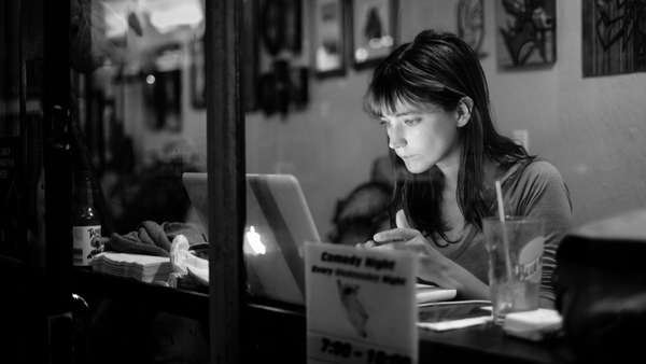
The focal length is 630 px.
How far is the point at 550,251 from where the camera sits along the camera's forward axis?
4.85 feet

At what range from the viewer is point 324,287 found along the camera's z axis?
3.27 ft

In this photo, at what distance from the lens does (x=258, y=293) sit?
124cm

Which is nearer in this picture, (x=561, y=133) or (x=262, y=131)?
(x=561, y=133)

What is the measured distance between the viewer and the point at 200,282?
1324 mm

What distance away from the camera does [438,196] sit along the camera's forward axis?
6.24ft

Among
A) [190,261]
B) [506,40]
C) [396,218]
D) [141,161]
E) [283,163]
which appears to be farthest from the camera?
[283,163]

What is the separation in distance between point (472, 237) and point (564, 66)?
0.86 meters

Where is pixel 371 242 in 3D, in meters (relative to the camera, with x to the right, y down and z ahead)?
(0.10, 0.13, 1.29)

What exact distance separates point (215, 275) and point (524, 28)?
1.67 metres

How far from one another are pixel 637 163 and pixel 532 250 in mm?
1333

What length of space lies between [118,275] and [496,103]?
1543 mm

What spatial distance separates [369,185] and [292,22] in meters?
1.09

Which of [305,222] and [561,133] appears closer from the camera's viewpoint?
[305,222]

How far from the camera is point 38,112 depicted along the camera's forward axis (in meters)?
1.56

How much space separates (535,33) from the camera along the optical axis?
2.30 m

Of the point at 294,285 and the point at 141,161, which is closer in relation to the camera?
the point at 294,285

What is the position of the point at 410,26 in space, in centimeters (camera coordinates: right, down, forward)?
(41, -73, 293)

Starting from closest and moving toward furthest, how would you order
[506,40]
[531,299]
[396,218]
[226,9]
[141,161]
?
[531,299] → [226,9] → [396,218] → [506,40] → [141,161]

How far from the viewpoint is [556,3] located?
2219mm

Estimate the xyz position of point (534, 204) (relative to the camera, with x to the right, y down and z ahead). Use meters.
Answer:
(0.55, 0.06, 1.63)

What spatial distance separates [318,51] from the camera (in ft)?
11.4

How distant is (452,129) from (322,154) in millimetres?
1742
